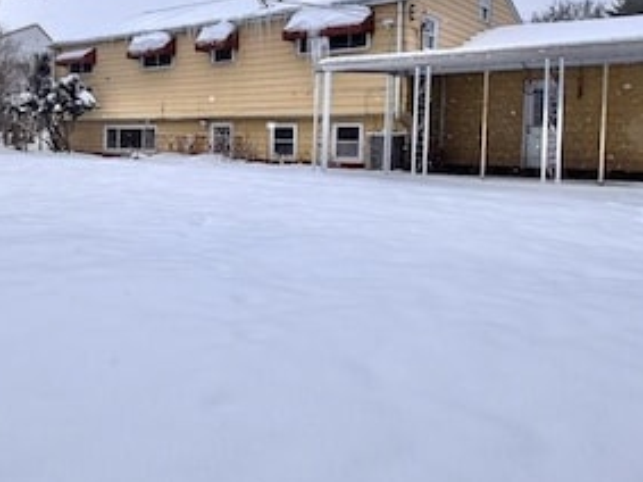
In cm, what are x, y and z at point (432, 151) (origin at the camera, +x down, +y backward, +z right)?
(-207, -1510, 238)

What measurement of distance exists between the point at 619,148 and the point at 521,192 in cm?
552

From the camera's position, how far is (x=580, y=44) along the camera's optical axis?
9.83 meters

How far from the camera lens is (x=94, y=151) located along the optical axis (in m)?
19.6

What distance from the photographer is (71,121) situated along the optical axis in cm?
1742

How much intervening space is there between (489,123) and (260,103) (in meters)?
5.35

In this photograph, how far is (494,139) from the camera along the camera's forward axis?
14708 mm

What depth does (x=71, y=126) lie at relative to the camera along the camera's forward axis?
1899 cm

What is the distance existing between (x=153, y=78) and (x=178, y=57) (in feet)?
3.48

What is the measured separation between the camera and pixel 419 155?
1460 centimetres

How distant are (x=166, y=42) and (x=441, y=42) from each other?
7.07 m

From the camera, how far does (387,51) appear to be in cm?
1447

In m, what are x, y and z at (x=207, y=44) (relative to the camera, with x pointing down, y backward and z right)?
(-5.04, -15.91, -2.90)

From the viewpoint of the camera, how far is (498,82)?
568 inches

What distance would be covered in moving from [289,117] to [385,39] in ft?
9.70

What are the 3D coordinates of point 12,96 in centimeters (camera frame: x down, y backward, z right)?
(-376, -1552, -808)

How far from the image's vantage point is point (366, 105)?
1479 centimetres
